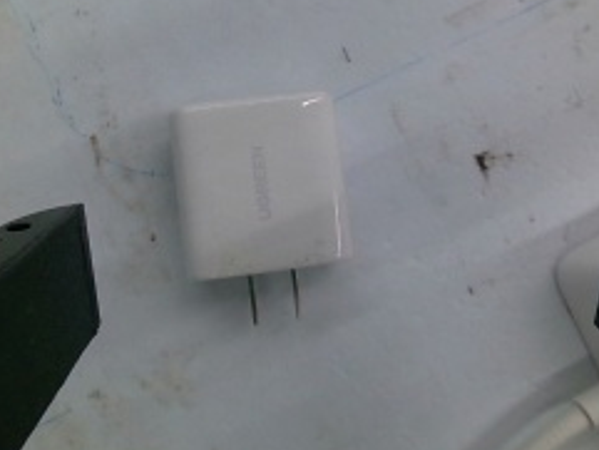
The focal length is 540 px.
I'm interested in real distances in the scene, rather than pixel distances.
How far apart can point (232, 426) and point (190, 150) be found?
0.287ft

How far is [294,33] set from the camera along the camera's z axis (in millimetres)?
177

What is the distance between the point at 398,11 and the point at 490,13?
1.26 inches

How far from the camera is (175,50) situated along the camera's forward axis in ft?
0.568

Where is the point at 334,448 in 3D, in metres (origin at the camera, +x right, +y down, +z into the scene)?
(0.011, 0.072, 0.173)

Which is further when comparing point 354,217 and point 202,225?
point 354,217

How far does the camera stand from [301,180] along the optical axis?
0.149 metres

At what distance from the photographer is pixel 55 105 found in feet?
0.555

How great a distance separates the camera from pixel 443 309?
177 mm

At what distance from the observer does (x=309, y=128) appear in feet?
0.491

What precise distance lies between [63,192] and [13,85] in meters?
0.037

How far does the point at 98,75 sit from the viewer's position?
0.171m

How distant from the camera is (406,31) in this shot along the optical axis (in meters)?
0.180

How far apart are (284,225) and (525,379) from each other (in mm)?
99

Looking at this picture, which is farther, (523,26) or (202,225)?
(523,26)

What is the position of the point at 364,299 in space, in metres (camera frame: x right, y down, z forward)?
(0.021, 0.024, 0.175)

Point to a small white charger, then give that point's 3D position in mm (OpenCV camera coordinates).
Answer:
(264, 185), at (-10, -11, 148)
